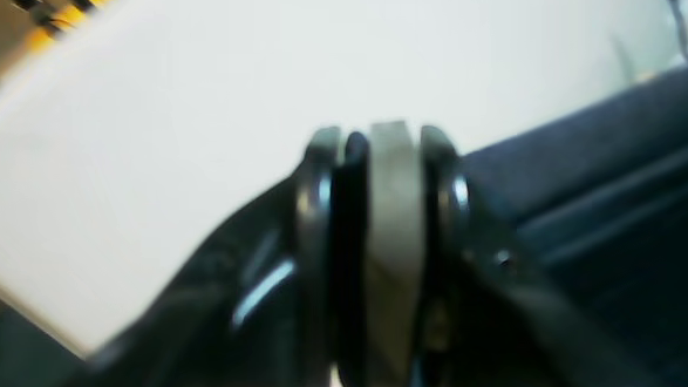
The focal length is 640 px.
Query: Give me the depth of the spot at (x=167, y=69). Give it in mm. A rough figure will do. Digits only.
Result: 534
Query: How far away does the spot at (x=205, y=65) sit from the point where this was shot, in mm? A rough figure will do. Digits only.
Result: 546
Query: how far is the spot at (x=158, y=158) from the spot at (x=295, y=94) in real life
Give it in mm. A rough figure will do. Digits only.
Result: 134
